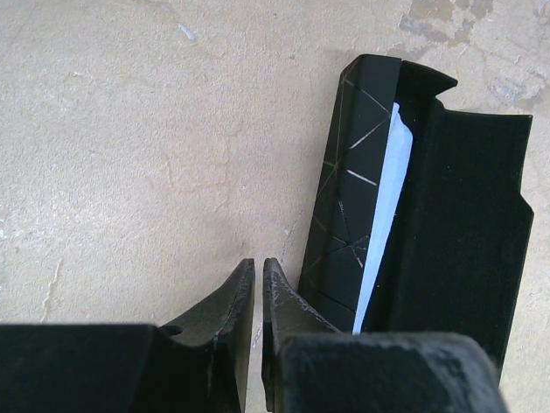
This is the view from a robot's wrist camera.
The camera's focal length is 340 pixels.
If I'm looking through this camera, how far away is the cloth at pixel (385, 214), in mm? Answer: Estimated at 186 mm.
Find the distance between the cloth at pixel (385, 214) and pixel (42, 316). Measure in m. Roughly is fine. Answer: 0.17 m or so.
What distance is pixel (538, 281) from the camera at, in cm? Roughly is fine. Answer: 22 cm from the camera.
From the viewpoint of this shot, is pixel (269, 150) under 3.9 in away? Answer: no
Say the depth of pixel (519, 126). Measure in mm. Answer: 182 mm from the camera.
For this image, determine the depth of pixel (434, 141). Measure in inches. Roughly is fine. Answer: It's 7 in away.
